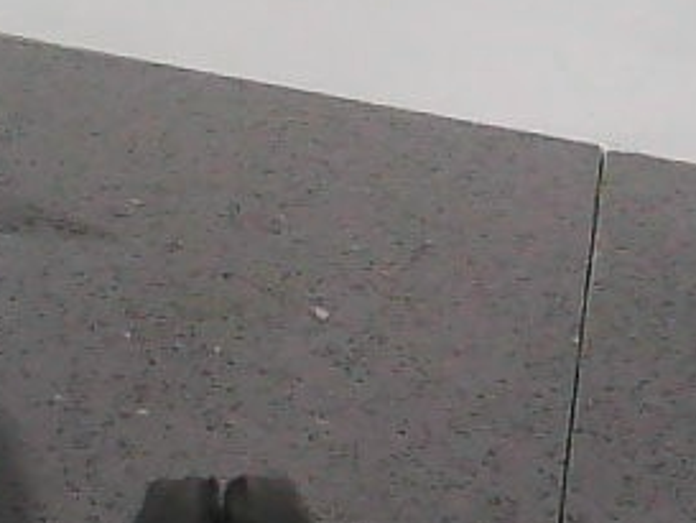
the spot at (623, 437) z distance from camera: 42.3 cm.
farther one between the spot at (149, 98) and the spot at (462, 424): The spot at (149, 98).
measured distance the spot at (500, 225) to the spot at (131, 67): 22.0 cm.
